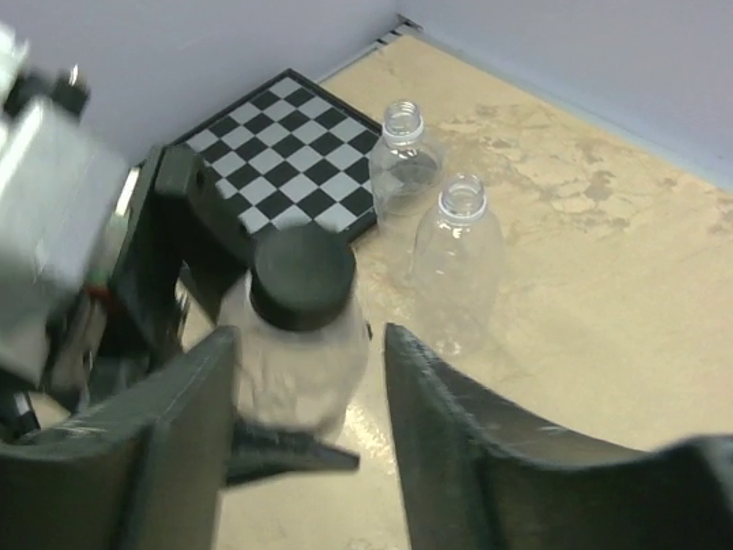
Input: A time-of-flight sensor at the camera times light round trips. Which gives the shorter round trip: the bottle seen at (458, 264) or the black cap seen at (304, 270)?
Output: the black cap
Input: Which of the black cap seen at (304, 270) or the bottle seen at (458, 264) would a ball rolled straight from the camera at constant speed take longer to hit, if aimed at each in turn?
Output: the bottle
